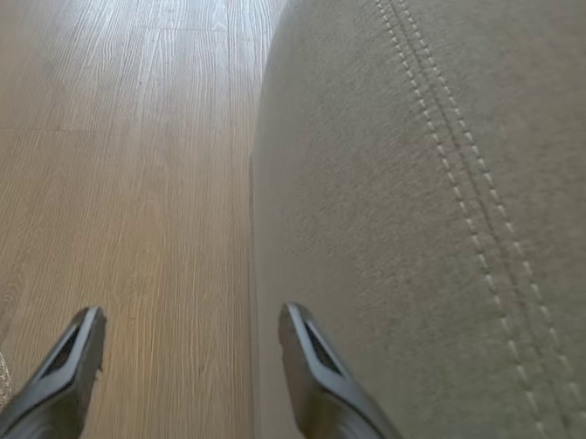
<question>what is distance of the grey seat located at (502, 195) to the camera
Use a full sentence.</question>
<answer>The distance between the lens and the grey seat located at (502, 195) is 6.2in.</answer>
<question>Compute the depth of the point at (67, 181) in camera coordinates. Use a full sentence.</question>
<answer>Along the camera's viewing axis, the point at (67, 181) is 20.6in out.</answer>
<question>Range to the point at (92, 85)? Use a full sentence.</question>
<answer>The distance from the camera to the point at (92, 85) is 25.8in.</answer>
<question>What's the depth of the point at (203, 24) in this frame? Use a full sentence.</question>
<answer>The distance from the camera to the point at (203, 24) comes out to 32.3in.</answer>
<question>I'd like the distance from the camera to the point at (494, 210). Tell me briefly.</question>
<answer>The depth of the point at (494, 210) is 6.2in.</answer>
<question>Tell me how far into the scene the point at (485, 260) sits, measured from the camera. Use a full sentence.</question>
<answer>By my estimate, the point at (485, 260) is 5.9in from the camera.</answer>
<question>Find the distance between the point at (385, 80) and the camera. Use a full sentence.</question>
<answer>The point at (385, 80) has a depth from the camera of 8.6in.</answer>
